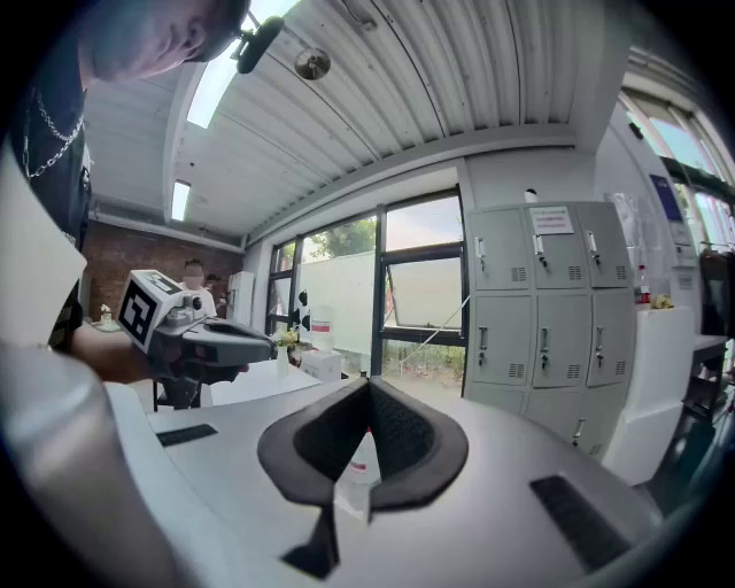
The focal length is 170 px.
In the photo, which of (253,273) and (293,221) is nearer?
(293,221)

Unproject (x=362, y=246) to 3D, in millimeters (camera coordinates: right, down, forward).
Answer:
(-103, -601, 2197)

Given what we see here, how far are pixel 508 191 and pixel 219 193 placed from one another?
3.546 metres

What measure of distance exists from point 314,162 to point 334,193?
441mm

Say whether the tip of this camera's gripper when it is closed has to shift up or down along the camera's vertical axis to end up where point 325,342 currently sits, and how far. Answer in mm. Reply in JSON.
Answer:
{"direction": "down", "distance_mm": 429}

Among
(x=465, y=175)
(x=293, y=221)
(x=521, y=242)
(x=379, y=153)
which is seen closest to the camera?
(x=521, y=242)

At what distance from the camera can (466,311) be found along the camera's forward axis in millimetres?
1384

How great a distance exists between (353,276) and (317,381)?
135.6 centimetres

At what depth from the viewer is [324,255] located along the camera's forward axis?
2.566 meters

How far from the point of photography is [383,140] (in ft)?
4.608

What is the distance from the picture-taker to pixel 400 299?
6.153 ft

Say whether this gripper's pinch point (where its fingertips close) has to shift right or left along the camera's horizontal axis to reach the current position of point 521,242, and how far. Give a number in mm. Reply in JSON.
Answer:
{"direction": "right", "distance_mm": 744}

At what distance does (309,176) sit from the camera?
1885mm

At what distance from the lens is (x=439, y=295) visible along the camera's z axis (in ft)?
5.414

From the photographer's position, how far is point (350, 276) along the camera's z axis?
221.3cm

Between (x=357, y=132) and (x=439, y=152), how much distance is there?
2.551 feet

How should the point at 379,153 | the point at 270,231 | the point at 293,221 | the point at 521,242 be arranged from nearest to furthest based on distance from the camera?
the point at 521,242, the point at 379,153, the point at 293,221, the point at 270,231

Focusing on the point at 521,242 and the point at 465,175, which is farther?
the point at 465,175

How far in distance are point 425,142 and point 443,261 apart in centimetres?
122.1

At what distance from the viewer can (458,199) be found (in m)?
1.525

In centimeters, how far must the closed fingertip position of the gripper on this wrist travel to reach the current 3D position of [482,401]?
93.8

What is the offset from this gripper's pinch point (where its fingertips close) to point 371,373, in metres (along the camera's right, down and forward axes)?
(0.020, 0.828, 1.684)

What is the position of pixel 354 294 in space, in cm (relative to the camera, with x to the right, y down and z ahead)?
(-19.9, 2.1, 215.3)

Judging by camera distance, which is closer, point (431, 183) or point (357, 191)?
point (431, 183)

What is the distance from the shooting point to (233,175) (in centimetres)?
163.7

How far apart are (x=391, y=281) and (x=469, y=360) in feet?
4.244

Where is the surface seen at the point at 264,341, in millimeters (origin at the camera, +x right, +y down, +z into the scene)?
(-126, 58, 185)
